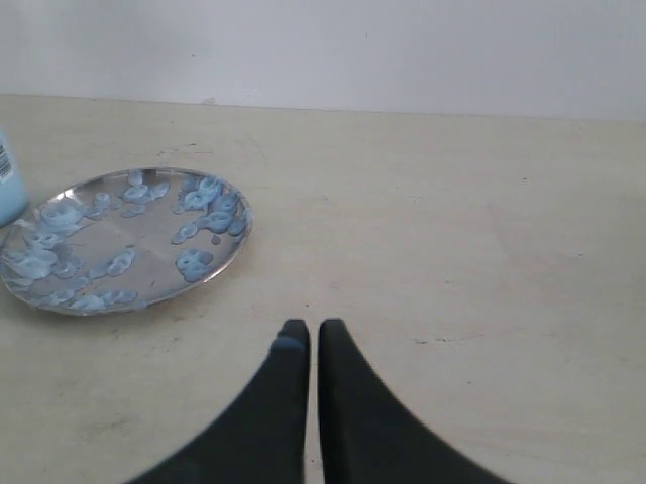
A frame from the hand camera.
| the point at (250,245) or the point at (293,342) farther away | The point at (250,245) |
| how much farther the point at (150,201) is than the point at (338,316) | 12.4 cm |
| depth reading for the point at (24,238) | 43.3 cm |
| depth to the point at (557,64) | 60.7 cm |
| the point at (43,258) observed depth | 41.9 cm |
